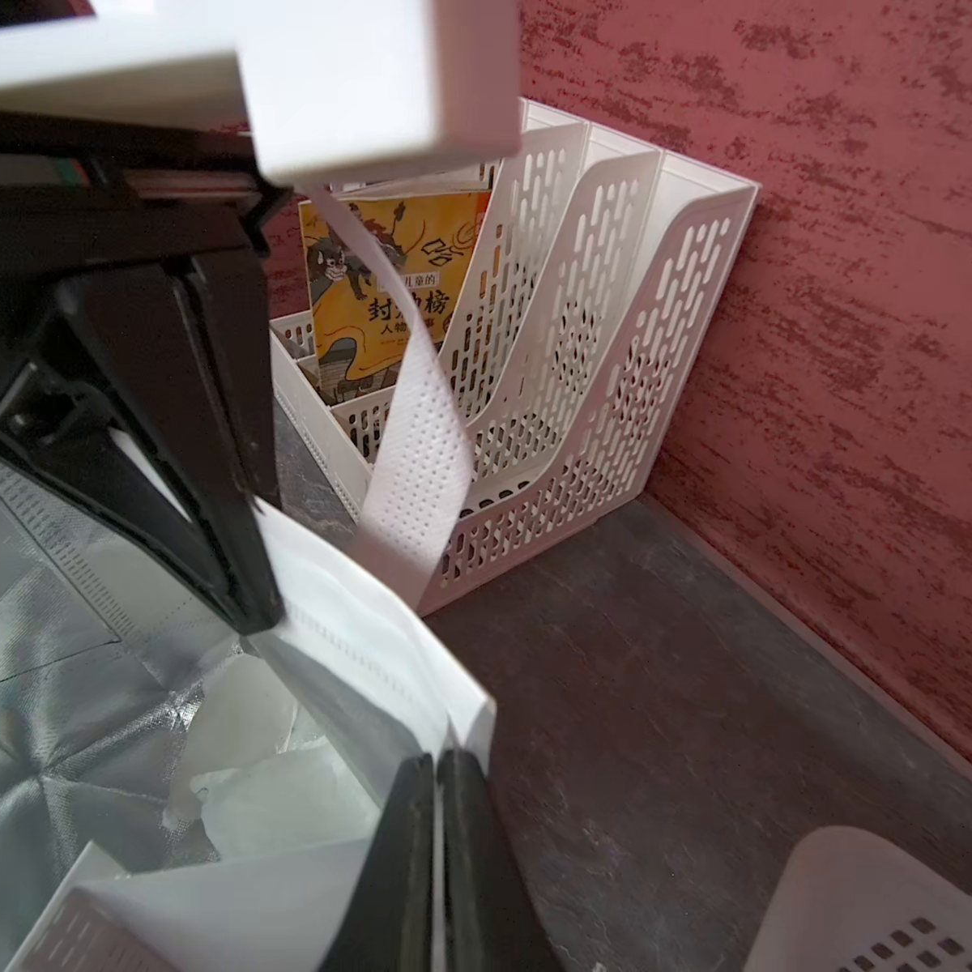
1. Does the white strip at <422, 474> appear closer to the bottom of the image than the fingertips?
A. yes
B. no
B. no
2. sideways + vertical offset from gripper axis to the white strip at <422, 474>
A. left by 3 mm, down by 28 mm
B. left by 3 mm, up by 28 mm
B. left by 3 mm, up by 28 mm
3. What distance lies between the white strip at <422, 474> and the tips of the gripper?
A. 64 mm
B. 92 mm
A. 64 mm
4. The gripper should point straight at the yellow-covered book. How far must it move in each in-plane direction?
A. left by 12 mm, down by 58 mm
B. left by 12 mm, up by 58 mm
B. left by 12 mm, up by 58 mm
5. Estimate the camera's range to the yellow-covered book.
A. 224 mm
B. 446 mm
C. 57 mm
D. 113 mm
B. 446 mm
